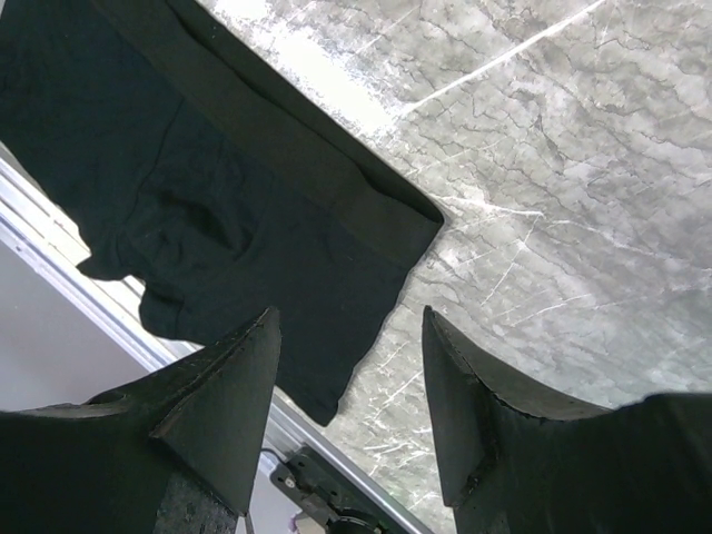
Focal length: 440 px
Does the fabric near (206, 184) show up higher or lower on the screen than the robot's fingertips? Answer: Higher
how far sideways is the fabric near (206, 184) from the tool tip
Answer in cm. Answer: Left by 10.7 centimeters
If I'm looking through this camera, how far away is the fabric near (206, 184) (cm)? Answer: About 30.7 centimeters
